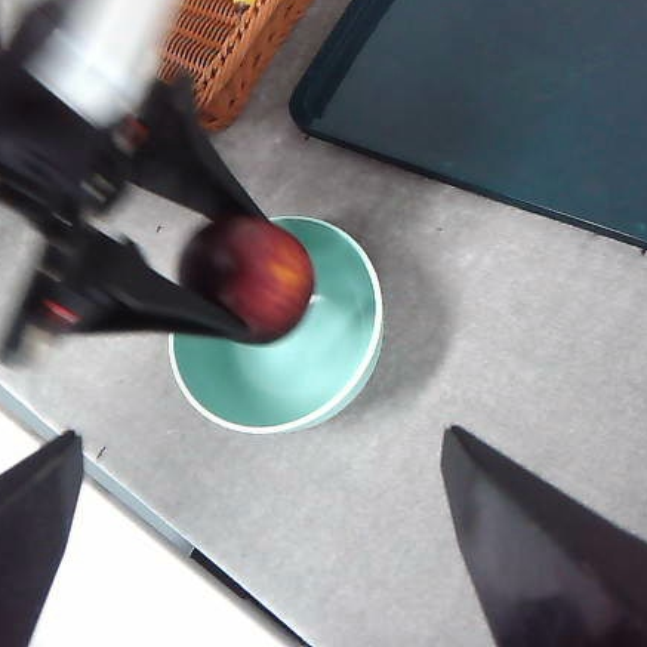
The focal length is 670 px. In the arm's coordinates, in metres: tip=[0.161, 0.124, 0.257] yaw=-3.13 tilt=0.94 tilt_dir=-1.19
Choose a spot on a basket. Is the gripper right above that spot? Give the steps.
Basket: at (222, 58)
Where the gripper would land: (479, 569)
Gap right in the image ≈ -0.107 m
Gap up in the image ≈ 0.299 m
Image right, in the arm's axes = (cos(yaw), sin(yaw)) = (cos(-3.13), sin(-3.13)) = (-1.000, -0.012)
Image up, in the arm's axes = (-sin(yaw), cos(yaw)) = (0.012, -1.000)
Move = gap right × image right + gap up × image up = -0.107 × (-1.000, -0.012) + 0.299 × (0.012, -1.000) = (0.111, -0.298) m
Goal = tip + move = (0.161, 0.124) + (0.111, -0.298) = (0.272, -0.174) m
Distance to move = √(0.111² + (-0.298)²) = 0.318 m
Lined up (within 0.02 m)? 0.318 ≥ 0.02, so no
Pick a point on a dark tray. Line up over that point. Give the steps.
Dark tray: at (544, 85)
Where the gripper would land: (479, 569)
Gap right in the image ≈ 0.075 m
Gap up in the image ≈ 0.259 m
Image right, in the arm's axes = (cos(yaw), sin(yaw)) = (cos(-3.13), sin(-3.13)) = (-1.000, -0.012)
Image up, in the arm's axes = (-sin(yaw), cos(yaw)) = (0.012, -1.000)
Move = gap right × image right + gap up × image up = 0.075 × (-1.000, -0.012) + 0.259 × (0.012, -1.000) = (-0.072, -0.260) m
Goal = tip + move = (0.161, 0.124) + (-0.072, -0.260) = (0.089, -0.136) m
Distance to move = √((-0.072)² + (-0.260)²) = 0.270 m
Lined up before moving (within 0.02 m)? 0.270 ≥ 0.02, so no
